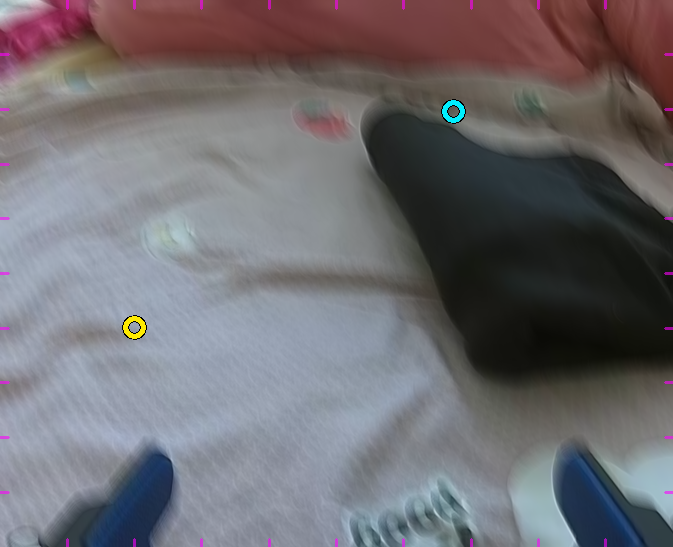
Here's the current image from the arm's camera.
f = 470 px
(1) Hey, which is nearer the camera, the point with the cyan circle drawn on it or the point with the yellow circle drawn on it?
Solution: point with the yellow circle drawn on it
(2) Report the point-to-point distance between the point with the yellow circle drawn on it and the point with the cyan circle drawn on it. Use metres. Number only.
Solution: 0.451
